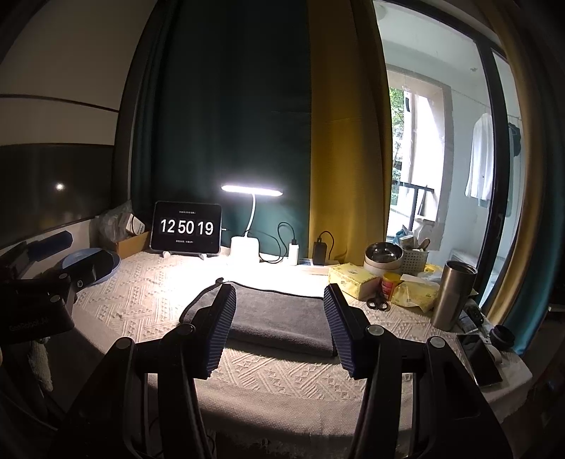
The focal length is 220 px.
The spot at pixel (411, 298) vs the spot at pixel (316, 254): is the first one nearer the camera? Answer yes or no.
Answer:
Yes.
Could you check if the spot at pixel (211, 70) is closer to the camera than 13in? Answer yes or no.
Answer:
No.
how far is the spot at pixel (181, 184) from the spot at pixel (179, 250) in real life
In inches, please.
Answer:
Roughly 9.7in.
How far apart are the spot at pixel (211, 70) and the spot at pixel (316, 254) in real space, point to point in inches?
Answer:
Roughly 29.7in.
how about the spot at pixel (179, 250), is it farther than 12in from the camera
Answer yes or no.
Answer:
Yes.
